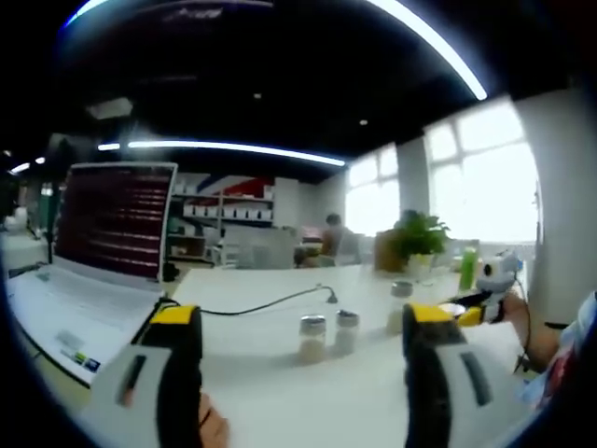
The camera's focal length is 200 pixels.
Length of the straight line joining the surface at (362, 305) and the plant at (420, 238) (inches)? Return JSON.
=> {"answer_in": 23.8}
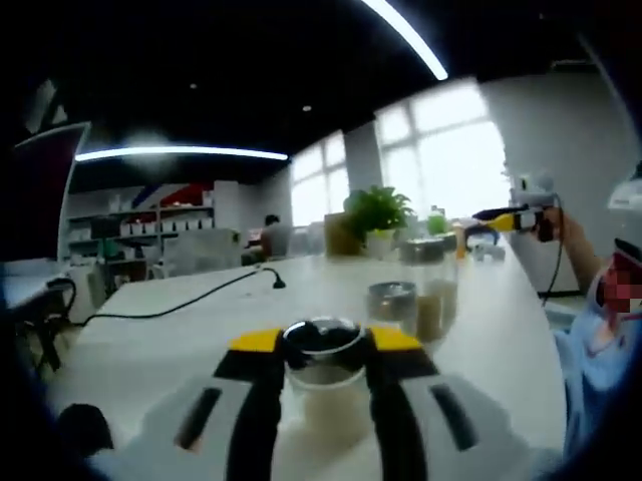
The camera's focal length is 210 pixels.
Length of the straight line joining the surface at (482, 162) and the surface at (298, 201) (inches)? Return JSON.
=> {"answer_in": 138.7}
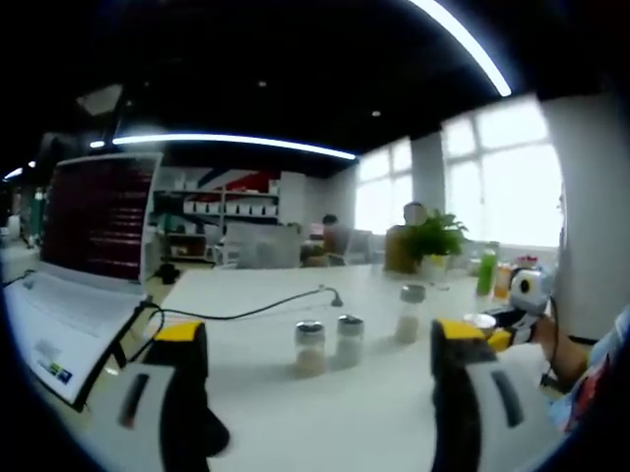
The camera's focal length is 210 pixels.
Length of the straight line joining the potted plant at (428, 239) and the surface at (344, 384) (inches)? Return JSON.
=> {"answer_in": 35.9}
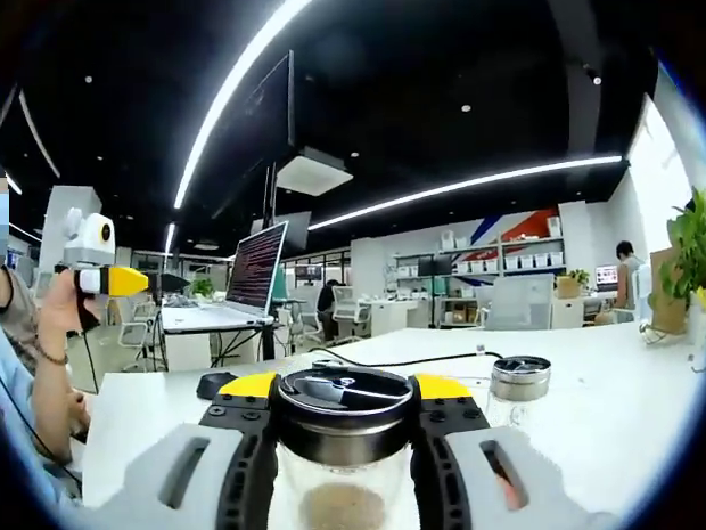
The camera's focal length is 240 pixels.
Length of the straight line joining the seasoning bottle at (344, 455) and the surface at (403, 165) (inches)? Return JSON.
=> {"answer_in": 146.7}
